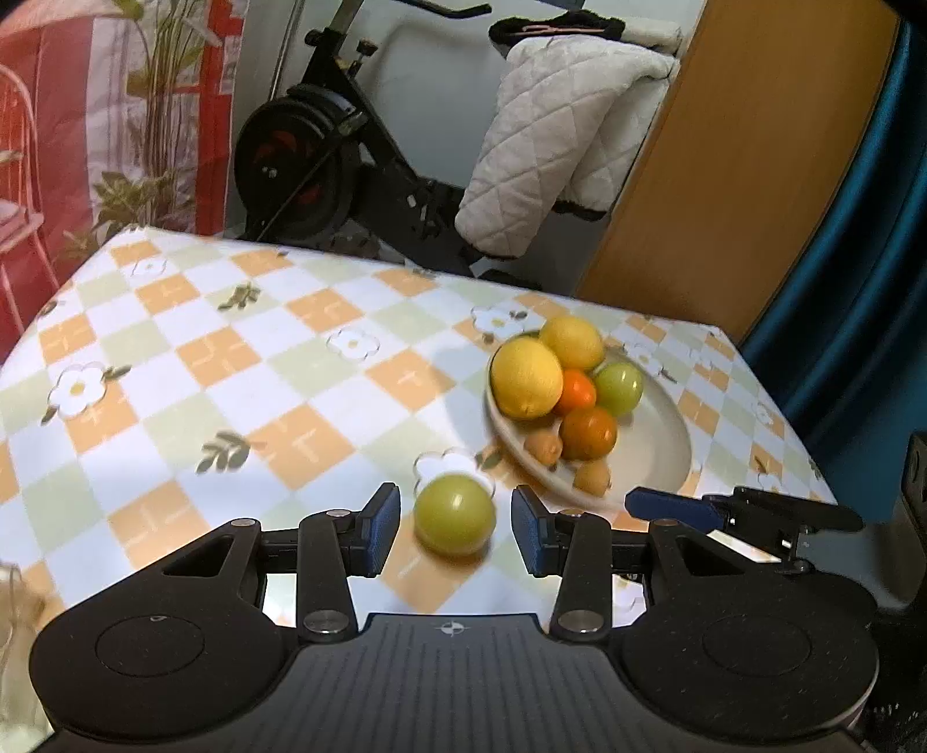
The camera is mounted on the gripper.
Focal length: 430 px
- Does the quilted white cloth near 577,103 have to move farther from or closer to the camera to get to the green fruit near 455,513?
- closer
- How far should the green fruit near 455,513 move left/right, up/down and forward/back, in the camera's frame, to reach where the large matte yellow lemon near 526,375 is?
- 5.2 cm right; 7.8 cm up; 8.2 cm forward
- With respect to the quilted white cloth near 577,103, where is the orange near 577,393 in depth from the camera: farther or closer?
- closer
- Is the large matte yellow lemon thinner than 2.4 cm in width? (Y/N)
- N
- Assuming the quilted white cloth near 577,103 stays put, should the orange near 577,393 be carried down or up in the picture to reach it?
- up
